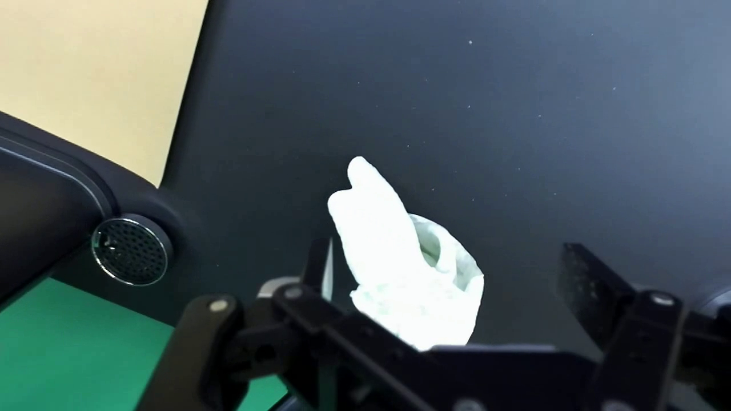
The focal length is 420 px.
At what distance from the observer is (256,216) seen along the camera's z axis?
19.37 inches

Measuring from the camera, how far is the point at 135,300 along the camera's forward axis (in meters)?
0.563

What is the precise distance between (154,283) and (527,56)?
0.484 meters

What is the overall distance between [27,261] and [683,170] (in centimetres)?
65.4

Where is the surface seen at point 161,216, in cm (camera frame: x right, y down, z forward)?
(-24.8, 1.1, 50.4)

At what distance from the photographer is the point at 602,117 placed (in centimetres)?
41.1

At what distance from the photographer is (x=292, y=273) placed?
52.4cm

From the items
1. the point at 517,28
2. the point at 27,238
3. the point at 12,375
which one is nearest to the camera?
the point at 517,28

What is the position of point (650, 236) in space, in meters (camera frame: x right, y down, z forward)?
(0.311, 0.031, 0.460)

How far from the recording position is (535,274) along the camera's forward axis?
493 millimetres

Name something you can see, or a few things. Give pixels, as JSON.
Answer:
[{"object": "cloth", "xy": [383, 246]}]

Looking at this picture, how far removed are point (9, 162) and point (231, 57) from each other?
280 mm

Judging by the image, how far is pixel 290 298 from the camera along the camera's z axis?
11.2 cm

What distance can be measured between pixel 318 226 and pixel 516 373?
1.352 ft

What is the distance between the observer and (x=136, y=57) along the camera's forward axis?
0.420m

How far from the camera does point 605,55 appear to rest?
0.388 metres

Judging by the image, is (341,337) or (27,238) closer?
(341,337)

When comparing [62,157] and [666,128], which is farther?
[62,157]
